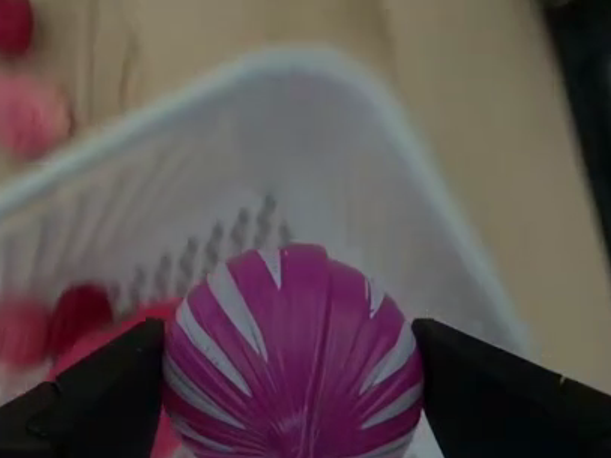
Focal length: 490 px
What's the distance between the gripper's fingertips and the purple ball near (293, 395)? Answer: 2.5 centimetres
